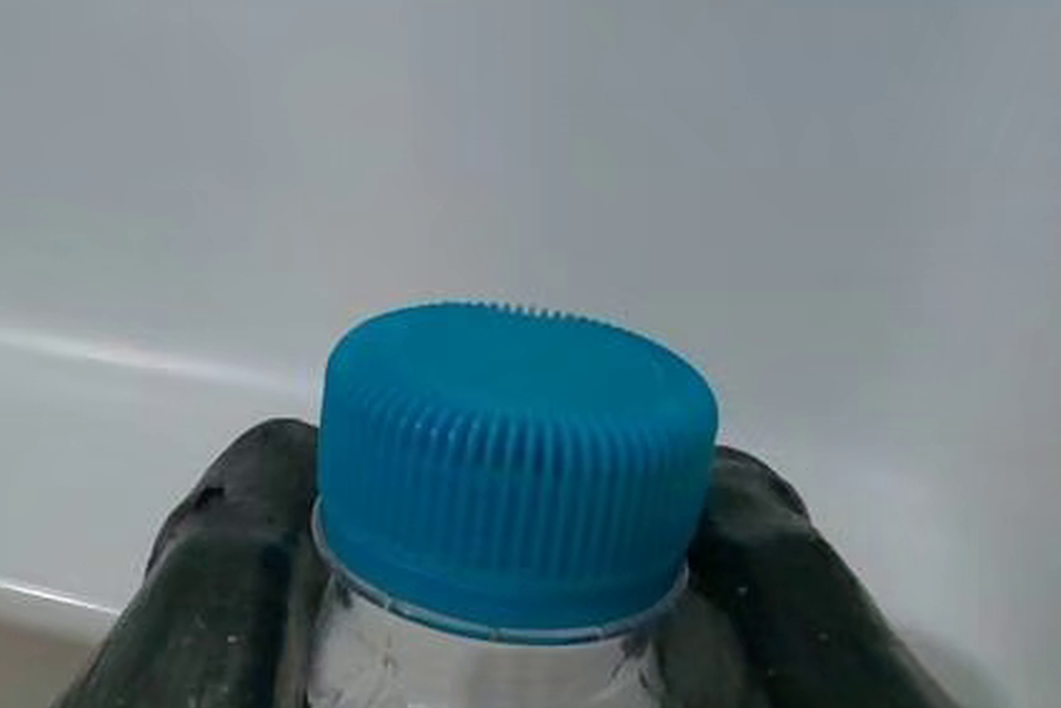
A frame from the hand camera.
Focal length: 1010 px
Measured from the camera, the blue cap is six centimetres away.
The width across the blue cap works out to three centimetres.
